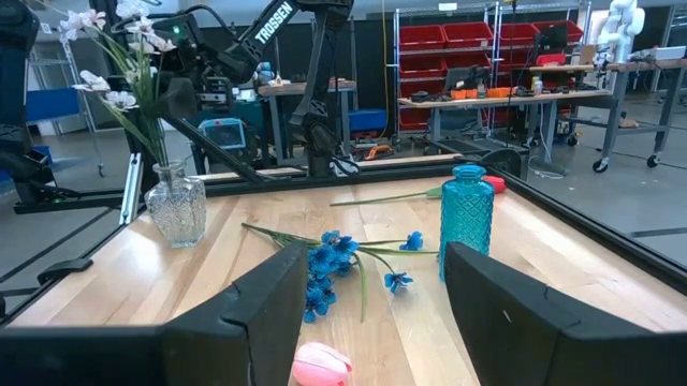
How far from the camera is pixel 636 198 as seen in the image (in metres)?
2.572

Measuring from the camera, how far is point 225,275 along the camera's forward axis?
0.443 meters

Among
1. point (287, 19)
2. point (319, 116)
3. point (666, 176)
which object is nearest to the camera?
point (287, 19)

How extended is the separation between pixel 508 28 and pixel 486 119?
37.11 inches

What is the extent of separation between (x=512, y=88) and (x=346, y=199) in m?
2.978

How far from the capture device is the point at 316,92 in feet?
2.369

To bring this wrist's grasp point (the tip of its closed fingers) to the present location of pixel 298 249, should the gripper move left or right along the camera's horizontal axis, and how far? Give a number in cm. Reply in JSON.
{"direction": "left", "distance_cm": 2.3}

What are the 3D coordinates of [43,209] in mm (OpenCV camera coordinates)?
(-621, 30, 706)

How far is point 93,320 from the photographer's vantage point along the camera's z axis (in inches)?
14.70

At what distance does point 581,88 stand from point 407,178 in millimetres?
3376

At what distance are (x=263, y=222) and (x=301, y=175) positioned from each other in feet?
0.740

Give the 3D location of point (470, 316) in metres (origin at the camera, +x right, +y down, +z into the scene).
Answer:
(0.032, 0.031, 0.088)

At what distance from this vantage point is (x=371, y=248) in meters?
0.460

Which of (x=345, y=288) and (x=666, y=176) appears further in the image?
(x=666, y=176)

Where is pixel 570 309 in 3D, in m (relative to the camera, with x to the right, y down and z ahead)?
(0.043, 0.022, 0.065)

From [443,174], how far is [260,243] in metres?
0.438

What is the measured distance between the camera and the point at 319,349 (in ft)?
0.915

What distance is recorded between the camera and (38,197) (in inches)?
28.05

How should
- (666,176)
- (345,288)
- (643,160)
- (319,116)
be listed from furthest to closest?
(643,160) → (666,176) → (319,116) → (345,288)

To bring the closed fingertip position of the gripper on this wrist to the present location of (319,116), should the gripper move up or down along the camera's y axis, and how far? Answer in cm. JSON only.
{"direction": "up", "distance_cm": 18.2}

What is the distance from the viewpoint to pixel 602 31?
9.531 ft

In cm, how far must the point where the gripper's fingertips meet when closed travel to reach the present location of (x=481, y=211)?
28.0

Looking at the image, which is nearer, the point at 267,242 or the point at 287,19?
the point at 267,242

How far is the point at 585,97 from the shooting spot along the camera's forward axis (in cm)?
298.7

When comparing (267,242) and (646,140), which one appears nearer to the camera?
(267,242)

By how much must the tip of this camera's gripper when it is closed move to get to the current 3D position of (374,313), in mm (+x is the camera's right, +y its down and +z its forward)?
(19, 104, 249)

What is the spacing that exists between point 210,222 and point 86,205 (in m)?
0.332
